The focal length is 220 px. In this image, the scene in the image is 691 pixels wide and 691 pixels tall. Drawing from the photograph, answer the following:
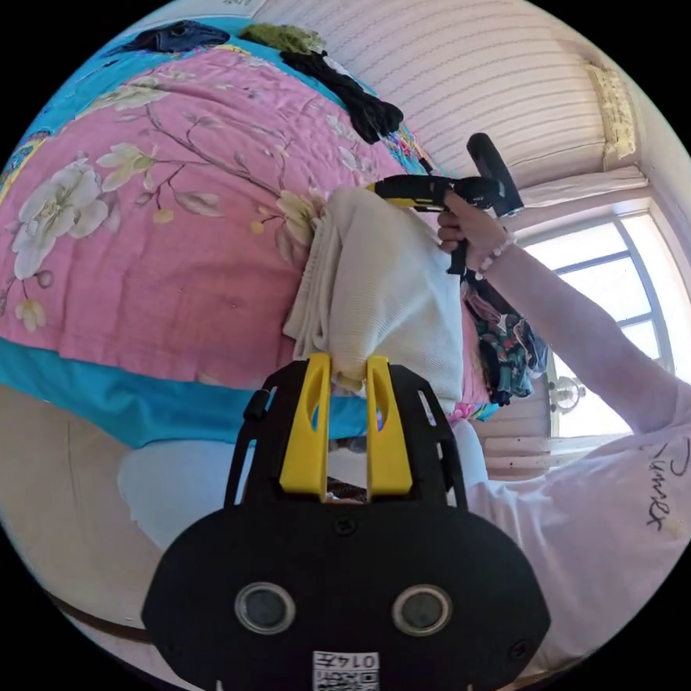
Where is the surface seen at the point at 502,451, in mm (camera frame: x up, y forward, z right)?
(-850, 1370, 1265)

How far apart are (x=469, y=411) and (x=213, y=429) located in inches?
31.34

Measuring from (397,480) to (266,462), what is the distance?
43 millimetres

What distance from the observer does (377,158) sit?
0.520 meters

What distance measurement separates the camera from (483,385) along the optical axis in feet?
2.596

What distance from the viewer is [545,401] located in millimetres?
1291

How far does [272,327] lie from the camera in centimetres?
22.4

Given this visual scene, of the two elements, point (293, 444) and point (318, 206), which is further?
point (318, 206)

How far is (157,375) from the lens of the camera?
0.146 m

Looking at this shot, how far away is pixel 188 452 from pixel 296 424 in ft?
0.542

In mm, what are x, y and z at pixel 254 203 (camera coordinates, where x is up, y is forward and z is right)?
(167, 217, -107)

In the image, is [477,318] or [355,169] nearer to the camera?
[355,169]

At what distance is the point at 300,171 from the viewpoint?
279 mm

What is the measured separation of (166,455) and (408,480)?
0.207 m

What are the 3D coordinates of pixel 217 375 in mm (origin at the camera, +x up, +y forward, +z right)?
(-27, 184, -119)

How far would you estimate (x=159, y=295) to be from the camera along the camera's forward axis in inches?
5.65

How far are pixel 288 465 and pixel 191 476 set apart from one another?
172mm

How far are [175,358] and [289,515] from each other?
17.4 cm

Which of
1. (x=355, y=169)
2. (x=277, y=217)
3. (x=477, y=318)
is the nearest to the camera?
(x=277, y=217)

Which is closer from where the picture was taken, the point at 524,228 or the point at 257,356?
the point at 257,356

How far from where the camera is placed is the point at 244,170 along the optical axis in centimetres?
20.8

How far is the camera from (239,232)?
20.2 centimetres

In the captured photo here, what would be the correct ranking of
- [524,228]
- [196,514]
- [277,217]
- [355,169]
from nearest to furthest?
[196,514]
[277,217]
[355,169]
[524,228]
